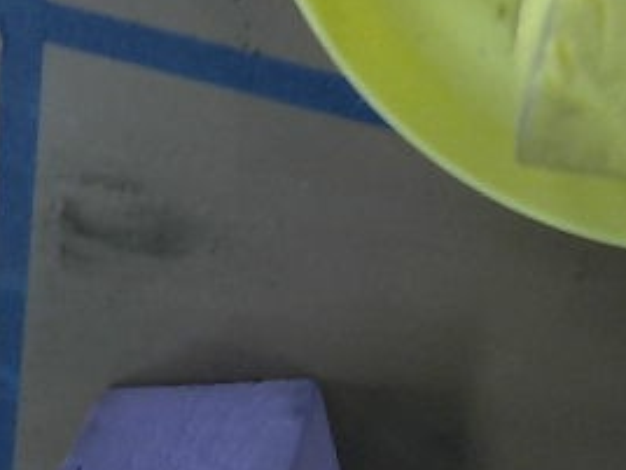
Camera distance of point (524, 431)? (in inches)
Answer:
10.8 inches
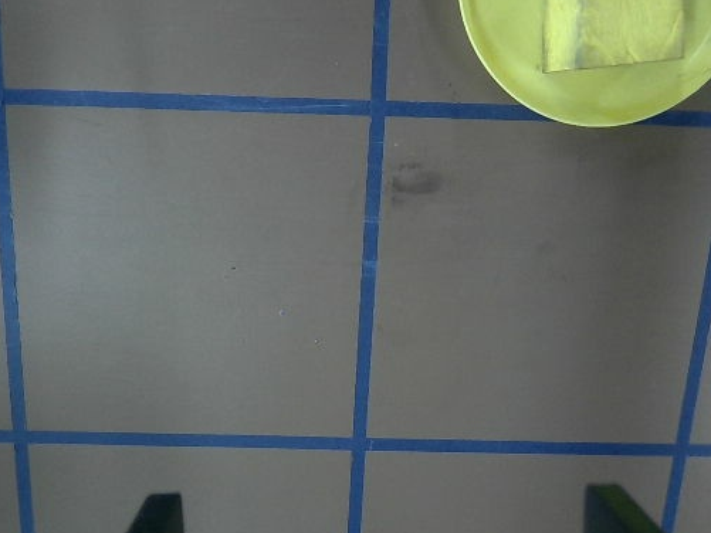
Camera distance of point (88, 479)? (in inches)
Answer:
18.8 inches
